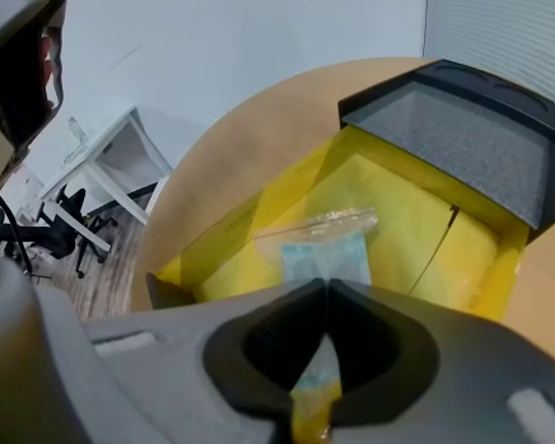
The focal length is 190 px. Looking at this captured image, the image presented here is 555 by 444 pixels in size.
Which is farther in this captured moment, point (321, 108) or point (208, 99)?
point (208, 99)

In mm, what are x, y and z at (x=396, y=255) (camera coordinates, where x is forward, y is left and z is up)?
(149, -102, -33)

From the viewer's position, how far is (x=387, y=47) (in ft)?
2.51

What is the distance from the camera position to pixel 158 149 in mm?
1507

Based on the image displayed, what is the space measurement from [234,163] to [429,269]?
29.0cm

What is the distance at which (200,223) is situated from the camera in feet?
0.83

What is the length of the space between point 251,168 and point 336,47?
1222 millimetres

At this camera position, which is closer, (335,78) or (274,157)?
(274,157)

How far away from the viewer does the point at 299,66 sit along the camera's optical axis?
990mm

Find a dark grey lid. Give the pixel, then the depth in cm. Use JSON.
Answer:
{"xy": [467, 143], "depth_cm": 10.4}

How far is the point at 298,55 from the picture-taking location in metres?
0.93

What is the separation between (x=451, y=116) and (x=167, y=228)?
1.184 feet

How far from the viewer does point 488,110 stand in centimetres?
11.1

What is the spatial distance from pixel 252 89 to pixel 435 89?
129.8 cm

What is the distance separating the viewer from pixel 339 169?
7.95 inches

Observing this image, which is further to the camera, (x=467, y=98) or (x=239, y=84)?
(x=239, y=84)

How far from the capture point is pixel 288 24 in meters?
0.78

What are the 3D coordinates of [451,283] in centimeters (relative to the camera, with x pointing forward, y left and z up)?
(12.0, -13.9, -6.0)

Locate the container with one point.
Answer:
(215, 237)
